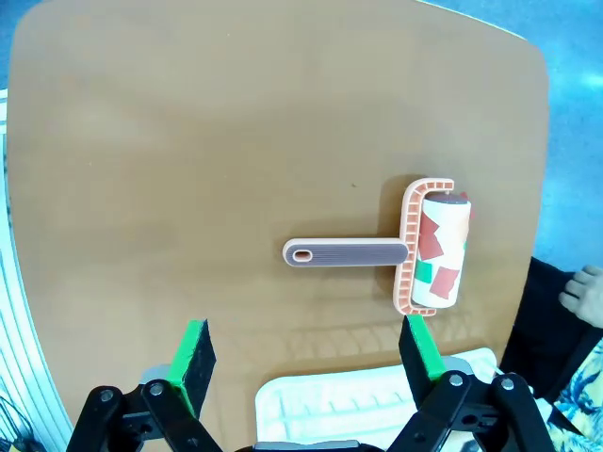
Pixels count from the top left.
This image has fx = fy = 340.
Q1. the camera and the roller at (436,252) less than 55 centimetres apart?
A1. Yes.

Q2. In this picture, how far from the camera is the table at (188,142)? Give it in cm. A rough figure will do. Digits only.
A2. 27

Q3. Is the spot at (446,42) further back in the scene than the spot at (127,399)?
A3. Yes.

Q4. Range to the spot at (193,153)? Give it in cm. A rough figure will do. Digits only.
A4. 27

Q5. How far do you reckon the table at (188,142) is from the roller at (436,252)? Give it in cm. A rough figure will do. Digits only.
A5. 24

